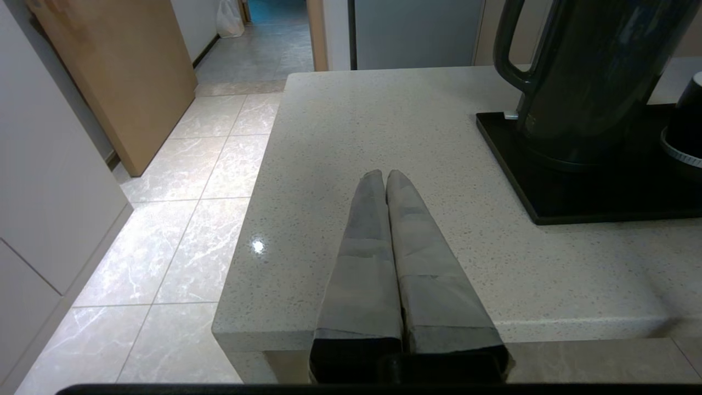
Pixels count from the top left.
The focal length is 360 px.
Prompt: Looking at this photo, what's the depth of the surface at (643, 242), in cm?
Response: approximately 39.2 centimeters

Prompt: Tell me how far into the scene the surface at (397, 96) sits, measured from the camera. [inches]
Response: approximately 26.8 inches

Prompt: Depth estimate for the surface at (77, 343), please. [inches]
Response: approximately 49.1 inches

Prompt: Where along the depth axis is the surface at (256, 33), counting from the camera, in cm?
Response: approximately 381.9 centimeters

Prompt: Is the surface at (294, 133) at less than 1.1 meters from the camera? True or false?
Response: true

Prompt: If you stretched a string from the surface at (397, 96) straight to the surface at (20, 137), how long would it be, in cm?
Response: approximately 129.6 centimeters

